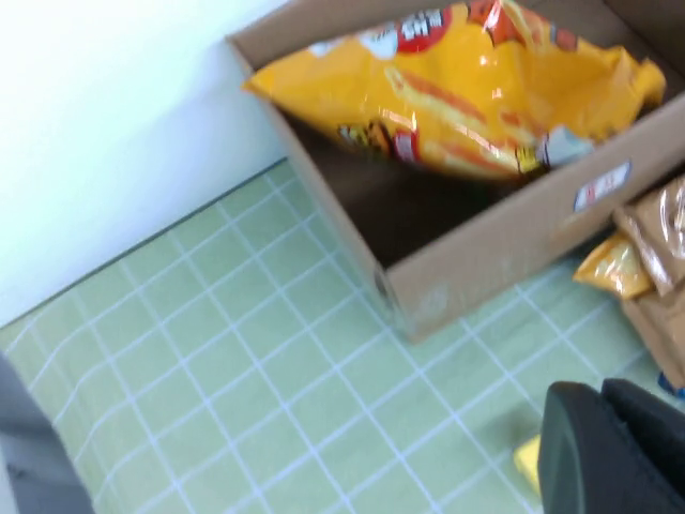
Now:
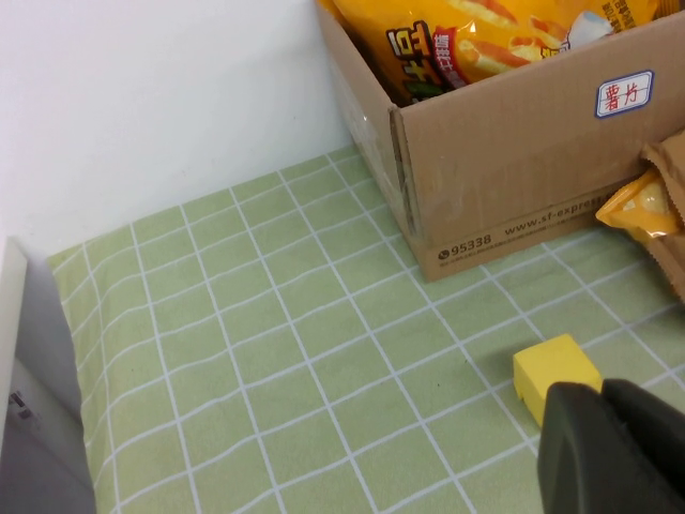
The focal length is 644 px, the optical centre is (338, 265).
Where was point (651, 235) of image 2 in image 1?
[624, 294]
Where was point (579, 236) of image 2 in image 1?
[548, 271]
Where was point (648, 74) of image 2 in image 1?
[625, 164]
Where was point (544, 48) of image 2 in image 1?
[518, 148]
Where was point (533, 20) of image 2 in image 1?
[503, 115]
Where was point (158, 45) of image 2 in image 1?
[62, 127]
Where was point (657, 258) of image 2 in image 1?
[629, 317]
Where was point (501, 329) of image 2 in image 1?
[490, 394]
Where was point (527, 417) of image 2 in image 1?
[528, 488]
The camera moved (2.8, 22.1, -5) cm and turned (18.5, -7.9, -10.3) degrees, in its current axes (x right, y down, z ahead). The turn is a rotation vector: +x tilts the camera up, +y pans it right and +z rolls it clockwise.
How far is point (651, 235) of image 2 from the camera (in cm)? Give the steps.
In image 1: (624, 294)
Lens distortion: small
Without the rotation = (624, 294) rotated by (-18.5, 7.9, 10.3) degrees = (738, 595)
Parallax in y = 595 - 235 = 360 px
Pixels from centre = 595 - 265 = 330 px
Depth = (focal length · move down - pixels from centre · move ahead) / parallax = (644 · 22.1 - 330 · (-5)) / 360 = (14232.4 - (-1650)) / 360 = 15882.4 / 360 = 44.1 cm
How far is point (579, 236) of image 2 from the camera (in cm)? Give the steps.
In image 1: (548, 271)
Lens distortion: small
Without the rotation = (548, 271) rotated by (-18.5, 7.9, 10.3) degrees = (645, 546)
Parallax in y = 546 - 236 = 310 px
Pixels from centre = 546 - 265 = 281 px
Depth = (focal length · move down - pixels from centre · move ahead) / parallax = (644 · 22.1 - 281 · (-5)) / 310 = (14232.4 - (-1405)) / 310 = 15637.4 / 310 = 50.4 cm
